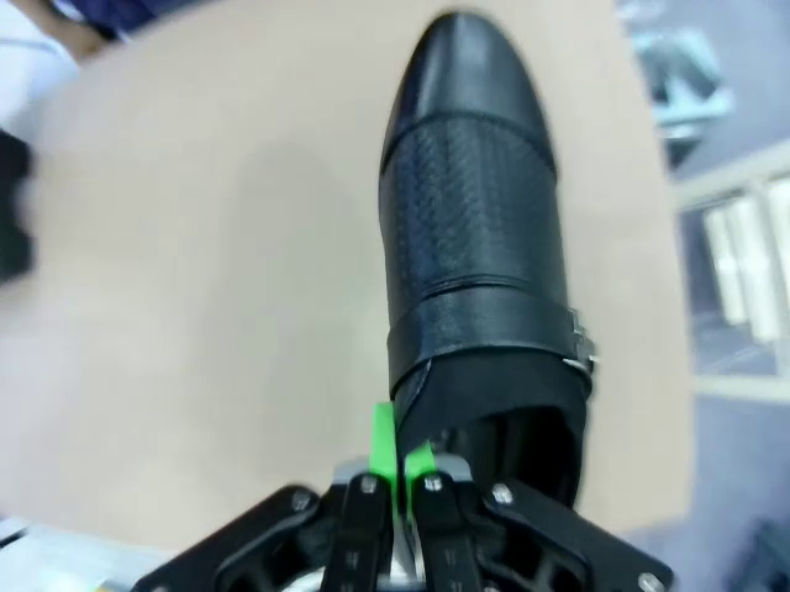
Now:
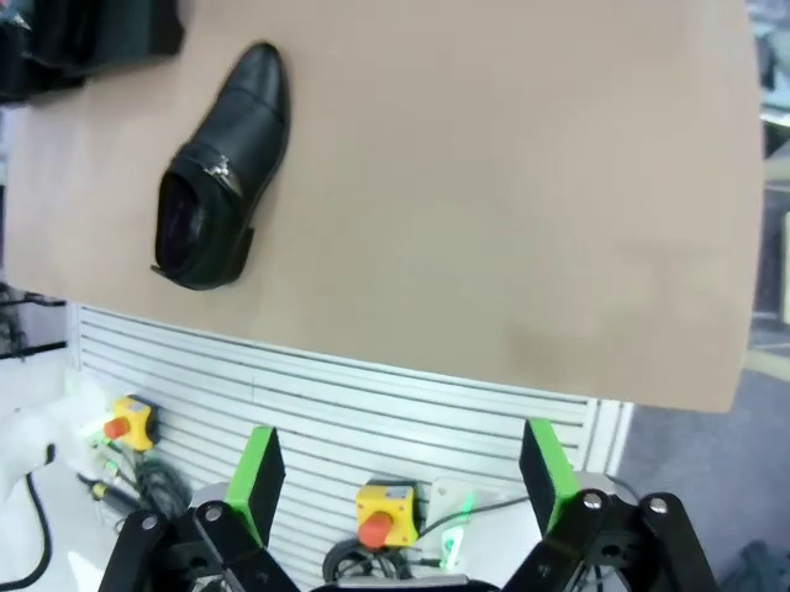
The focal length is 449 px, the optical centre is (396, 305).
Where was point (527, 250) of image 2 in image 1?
hidden
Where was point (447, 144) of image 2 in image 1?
[312, 343]
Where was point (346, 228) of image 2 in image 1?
[237, 448]
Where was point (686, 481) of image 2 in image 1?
hidden
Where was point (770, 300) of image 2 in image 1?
[706, 298]
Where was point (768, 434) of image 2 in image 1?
[743, 425]
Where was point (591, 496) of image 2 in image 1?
on the gripper
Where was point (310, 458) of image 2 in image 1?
out of view
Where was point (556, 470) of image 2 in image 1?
on the gripper
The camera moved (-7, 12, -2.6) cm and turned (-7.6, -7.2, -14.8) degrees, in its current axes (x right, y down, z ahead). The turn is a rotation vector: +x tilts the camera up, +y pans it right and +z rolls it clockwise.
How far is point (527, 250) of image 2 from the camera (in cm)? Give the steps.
Same point in image 1: hidden, so can't triangulate
Estimated depth ≈ 39.1 cm
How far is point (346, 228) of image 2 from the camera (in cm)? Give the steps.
Same point in image 1: (237, 448)
Lens distortion: too large to triangulate
Estimated depth ≈ 43.7 cm
